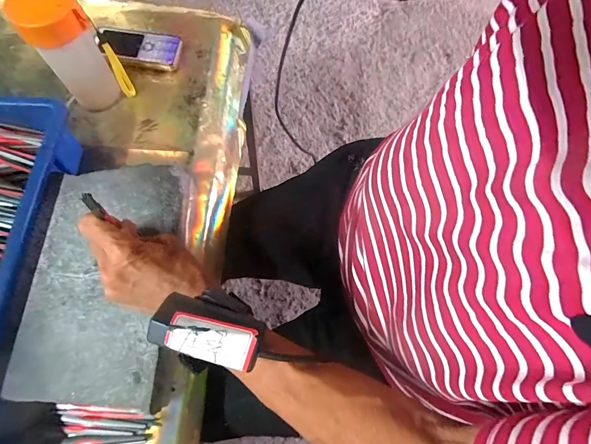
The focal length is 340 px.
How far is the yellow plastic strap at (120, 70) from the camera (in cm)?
44.0
